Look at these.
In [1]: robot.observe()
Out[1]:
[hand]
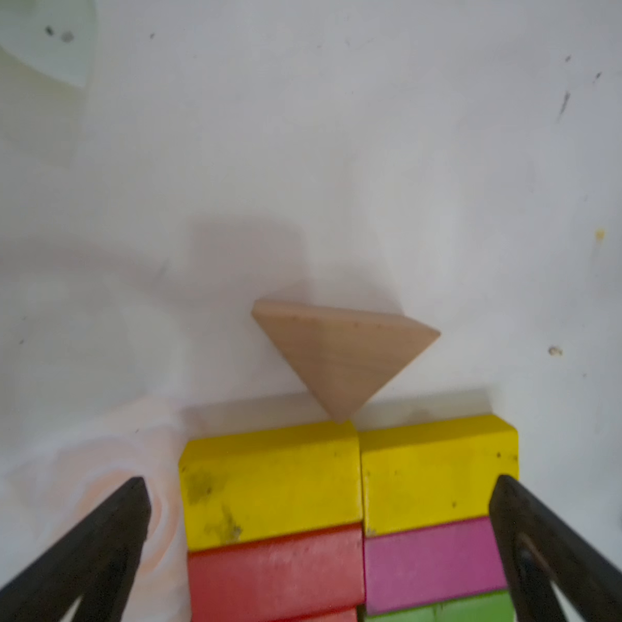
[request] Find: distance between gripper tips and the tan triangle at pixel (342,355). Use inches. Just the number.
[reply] 1.4
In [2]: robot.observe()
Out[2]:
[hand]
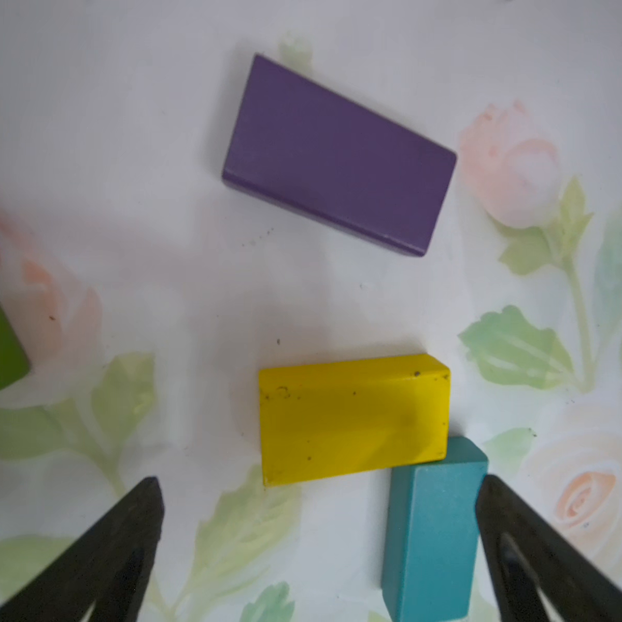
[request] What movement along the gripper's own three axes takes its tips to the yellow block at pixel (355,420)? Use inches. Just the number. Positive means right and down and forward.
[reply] 0.4, -0.3, 0.7
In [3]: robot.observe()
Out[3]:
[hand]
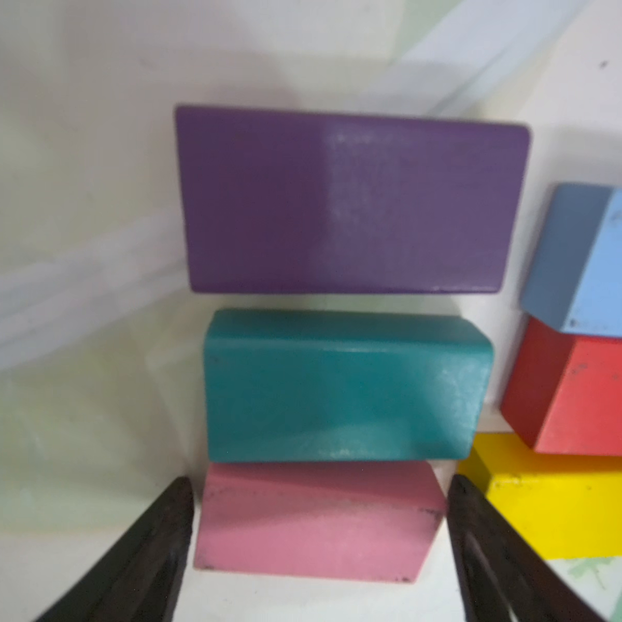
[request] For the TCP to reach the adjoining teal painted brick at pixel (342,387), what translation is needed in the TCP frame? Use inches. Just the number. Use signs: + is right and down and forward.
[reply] 0.1, -1.5, -0.2
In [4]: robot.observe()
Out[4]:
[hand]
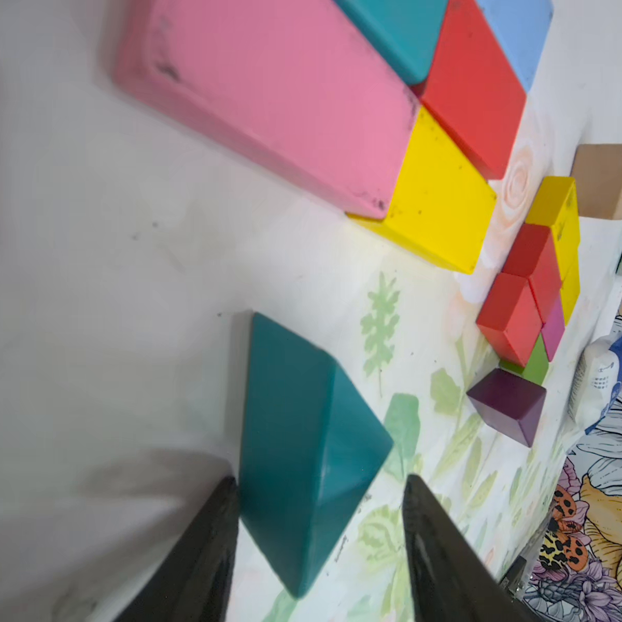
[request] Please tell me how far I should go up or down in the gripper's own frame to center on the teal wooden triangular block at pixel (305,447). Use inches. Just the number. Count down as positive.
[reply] -1.1
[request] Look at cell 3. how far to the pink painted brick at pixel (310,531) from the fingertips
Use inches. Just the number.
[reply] 0.4
